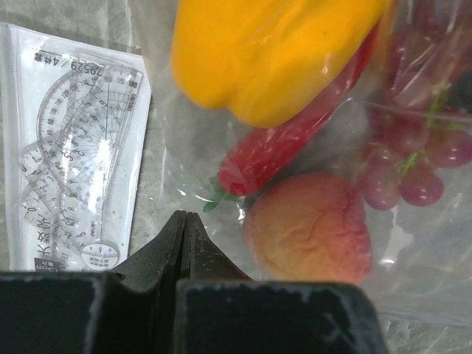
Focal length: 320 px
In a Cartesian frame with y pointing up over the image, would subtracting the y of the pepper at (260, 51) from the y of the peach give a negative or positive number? Negative.
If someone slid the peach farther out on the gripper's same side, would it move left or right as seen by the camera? Right.
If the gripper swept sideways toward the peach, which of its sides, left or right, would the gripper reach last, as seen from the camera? Right.
